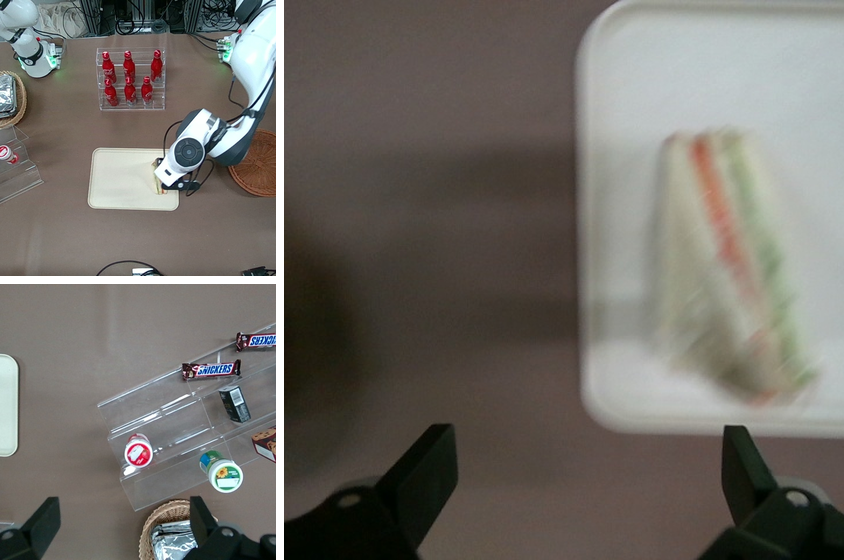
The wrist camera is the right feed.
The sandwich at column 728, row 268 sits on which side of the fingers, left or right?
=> Right for the sandwich at column 728, row 268.
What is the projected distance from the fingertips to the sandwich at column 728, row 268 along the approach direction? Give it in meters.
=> Roughly 0.065 meters.
